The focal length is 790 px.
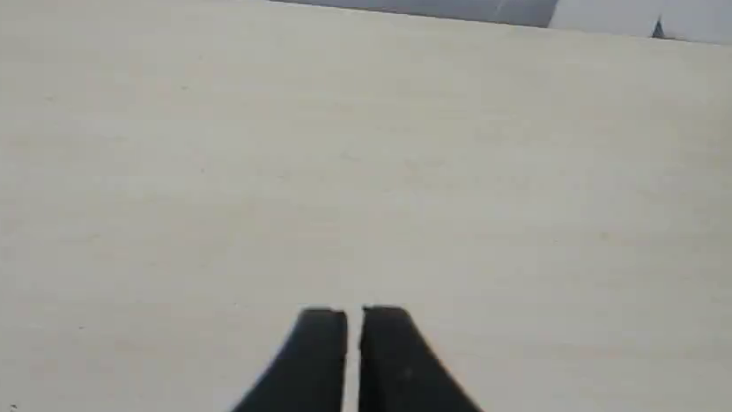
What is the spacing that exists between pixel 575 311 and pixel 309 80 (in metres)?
0.271

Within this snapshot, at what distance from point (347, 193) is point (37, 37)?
0.274 metres

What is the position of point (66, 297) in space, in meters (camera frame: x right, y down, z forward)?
(-0.139, 0.042, 0.363)

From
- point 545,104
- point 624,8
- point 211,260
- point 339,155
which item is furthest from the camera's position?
point 624,8

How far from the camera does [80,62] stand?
550 millimetres

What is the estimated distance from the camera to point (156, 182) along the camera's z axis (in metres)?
0.447

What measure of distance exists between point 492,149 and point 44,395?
336 mm

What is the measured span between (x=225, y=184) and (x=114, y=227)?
7.4cm

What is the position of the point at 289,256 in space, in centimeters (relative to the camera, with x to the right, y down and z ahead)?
(-4.0, 2.7, 41.3)

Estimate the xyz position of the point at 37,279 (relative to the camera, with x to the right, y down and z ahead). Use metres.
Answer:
(-0.155, 0.035, 0.369)

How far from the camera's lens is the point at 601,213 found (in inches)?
19.70

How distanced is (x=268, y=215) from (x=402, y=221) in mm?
78

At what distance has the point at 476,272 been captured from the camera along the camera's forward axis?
431 mm

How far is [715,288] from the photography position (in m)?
0.455

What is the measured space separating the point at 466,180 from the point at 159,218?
19.7cm

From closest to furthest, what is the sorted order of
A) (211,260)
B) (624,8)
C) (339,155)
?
1. (211,260)
2. (339,155)
3. (624,8)

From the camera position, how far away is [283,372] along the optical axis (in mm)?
93

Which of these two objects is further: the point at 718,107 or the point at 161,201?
the point at 718,107

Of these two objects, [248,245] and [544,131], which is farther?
[544,131]

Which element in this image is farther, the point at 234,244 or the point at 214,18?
the point at 214,18

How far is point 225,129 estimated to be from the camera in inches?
20.03

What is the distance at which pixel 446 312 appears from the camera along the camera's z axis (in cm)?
39.8

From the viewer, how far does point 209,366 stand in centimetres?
34.4
